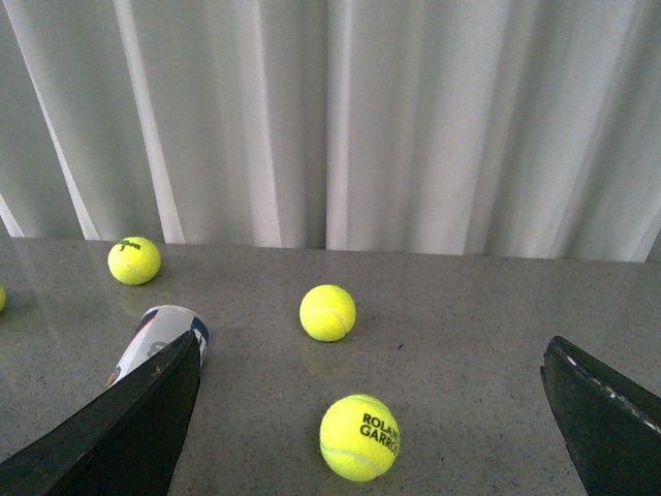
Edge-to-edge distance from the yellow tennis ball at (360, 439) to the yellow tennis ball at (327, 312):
4.9 inches
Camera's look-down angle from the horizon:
30°
